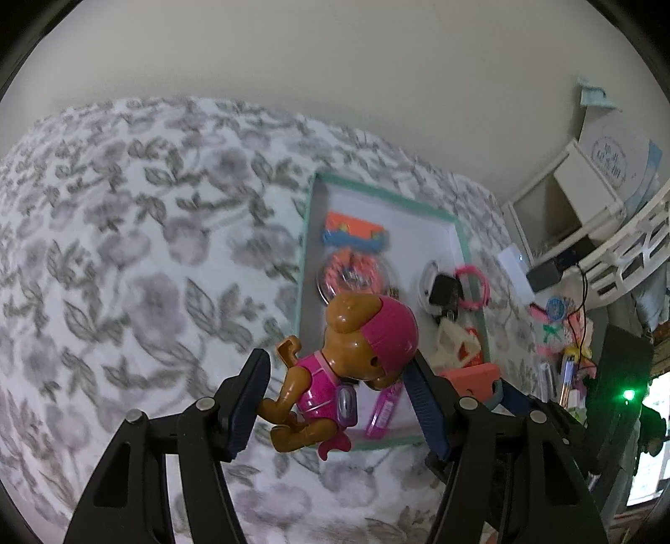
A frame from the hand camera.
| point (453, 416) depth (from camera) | 7.0 cm. |
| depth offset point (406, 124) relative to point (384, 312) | 32.1 cm. |
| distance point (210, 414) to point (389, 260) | 27.2 cm. |
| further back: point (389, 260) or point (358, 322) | Point (389, 260). |
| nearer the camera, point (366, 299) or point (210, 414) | Point (210, 414). |
